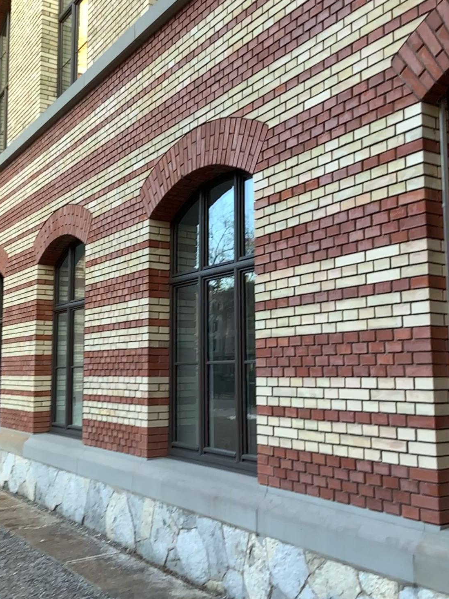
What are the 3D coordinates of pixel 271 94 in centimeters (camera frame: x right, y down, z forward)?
(35, -152, 483)

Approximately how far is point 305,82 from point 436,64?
113 centimetres

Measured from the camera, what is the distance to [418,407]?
3682 mm

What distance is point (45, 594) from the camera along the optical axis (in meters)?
4.71

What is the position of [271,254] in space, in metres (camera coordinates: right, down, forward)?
(0.35, -0.33, 4.76)

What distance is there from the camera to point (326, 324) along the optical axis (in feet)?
13.9

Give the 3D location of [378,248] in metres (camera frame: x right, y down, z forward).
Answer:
(0.92, -0.31, 3.91)

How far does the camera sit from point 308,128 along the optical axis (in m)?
4.49

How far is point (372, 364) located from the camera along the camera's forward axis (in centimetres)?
390

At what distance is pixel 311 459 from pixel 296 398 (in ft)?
1.37

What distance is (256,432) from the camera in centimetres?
478

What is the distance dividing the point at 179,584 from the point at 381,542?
192cm

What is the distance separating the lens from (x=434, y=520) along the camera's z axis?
11.7 ft

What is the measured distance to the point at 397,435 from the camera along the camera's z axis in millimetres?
3756

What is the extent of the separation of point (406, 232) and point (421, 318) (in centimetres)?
50

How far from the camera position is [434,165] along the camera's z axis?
149 inches
